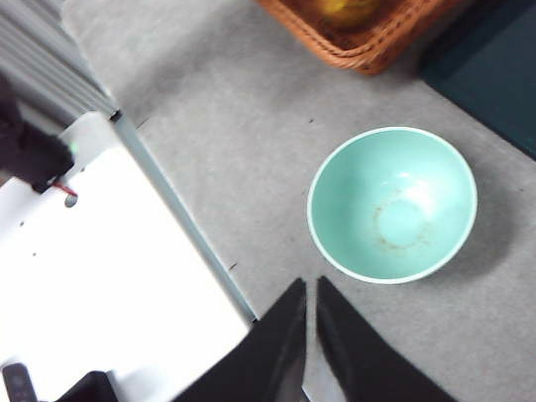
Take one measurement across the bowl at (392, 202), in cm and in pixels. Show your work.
Actual size ≈ 12.1 cm
Edges: (307, 205), (477, 205)
Apparent size = 477 - 307 = 170 px
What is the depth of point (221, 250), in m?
0.414
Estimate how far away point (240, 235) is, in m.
0.414
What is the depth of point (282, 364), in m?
0.080
